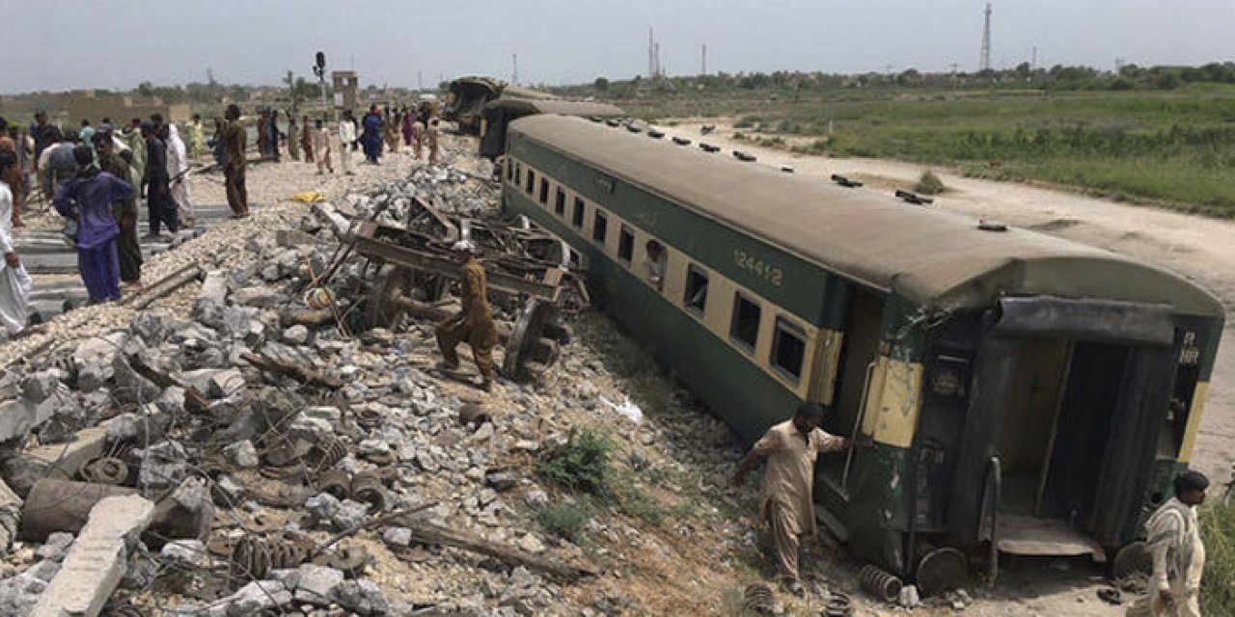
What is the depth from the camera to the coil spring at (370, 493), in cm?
690.6
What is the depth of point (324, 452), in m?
7.387
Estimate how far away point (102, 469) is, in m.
6.309
